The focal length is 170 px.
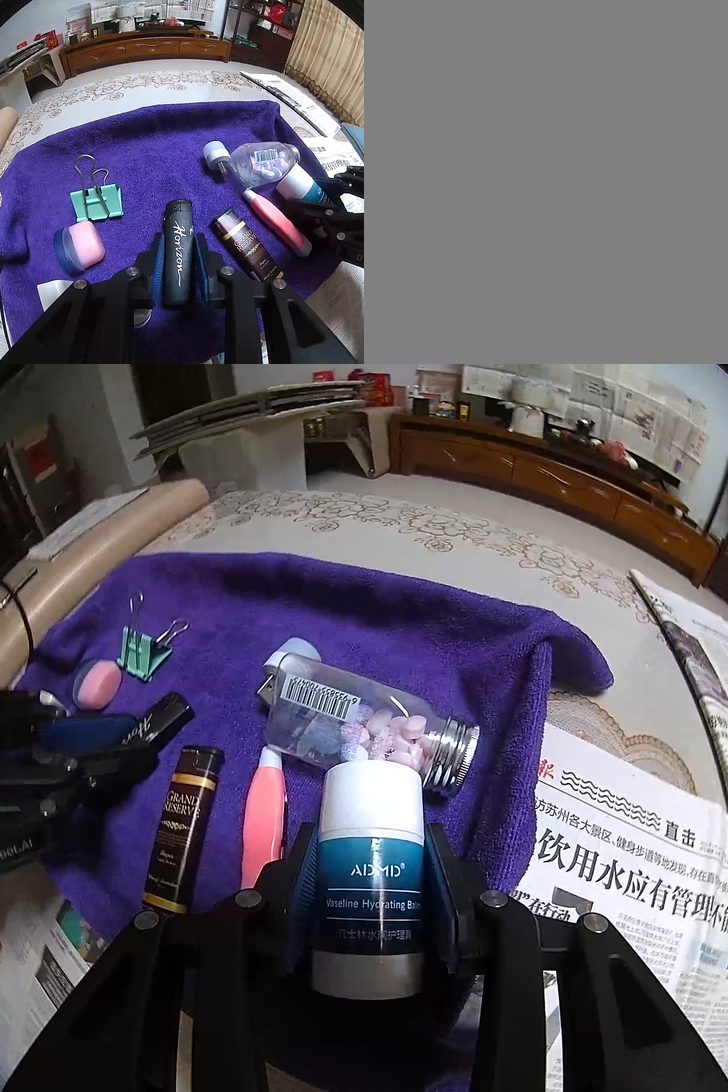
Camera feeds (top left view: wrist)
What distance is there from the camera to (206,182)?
0.520 ft

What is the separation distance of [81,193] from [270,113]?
0.23 meters

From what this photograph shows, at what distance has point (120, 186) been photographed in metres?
0.15

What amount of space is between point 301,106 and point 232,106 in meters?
0.27

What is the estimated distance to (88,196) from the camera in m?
0.12

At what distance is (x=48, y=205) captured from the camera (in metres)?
0.13

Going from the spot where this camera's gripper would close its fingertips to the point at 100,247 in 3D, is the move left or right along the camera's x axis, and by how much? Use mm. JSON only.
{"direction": "left", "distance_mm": 55}

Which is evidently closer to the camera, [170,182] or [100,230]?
[100,230]

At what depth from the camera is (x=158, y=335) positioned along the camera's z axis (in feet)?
0.27

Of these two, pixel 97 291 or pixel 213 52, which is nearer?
pixel 97 291

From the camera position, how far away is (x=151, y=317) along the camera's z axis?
0.09m

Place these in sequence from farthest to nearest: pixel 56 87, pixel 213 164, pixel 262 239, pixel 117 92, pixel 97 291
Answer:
pixel 56 87 → pixel 117 92 → pixel 213 164 → pixel 262 239 → pixel 97 291

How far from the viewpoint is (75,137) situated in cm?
14.8

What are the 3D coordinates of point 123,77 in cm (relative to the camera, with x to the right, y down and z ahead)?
(-12.0, -22.1, 29.8)

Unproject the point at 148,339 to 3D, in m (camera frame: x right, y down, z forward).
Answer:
(-0.023, 0.109, 0.080)

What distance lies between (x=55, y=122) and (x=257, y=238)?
317mm

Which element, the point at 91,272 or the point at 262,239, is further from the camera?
the point at 262,239

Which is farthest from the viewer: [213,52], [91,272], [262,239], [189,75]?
[213,52]

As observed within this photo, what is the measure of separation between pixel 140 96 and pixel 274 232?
0.870 ft

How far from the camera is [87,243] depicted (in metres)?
0.10

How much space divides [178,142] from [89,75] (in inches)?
69.55

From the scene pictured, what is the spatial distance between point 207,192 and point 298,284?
0.12 m

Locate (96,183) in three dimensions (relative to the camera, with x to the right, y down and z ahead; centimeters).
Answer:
(-7.9, 0.0, 14.6)

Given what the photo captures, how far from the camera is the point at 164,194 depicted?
0.484 ft

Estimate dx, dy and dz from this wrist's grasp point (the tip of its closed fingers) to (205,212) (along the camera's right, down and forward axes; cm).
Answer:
(2.2, -1.9, 1.4)

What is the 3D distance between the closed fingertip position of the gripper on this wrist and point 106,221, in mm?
60

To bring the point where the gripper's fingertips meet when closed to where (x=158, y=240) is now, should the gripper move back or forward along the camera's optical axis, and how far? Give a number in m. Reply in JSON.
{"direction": "back", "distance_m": 0.020}
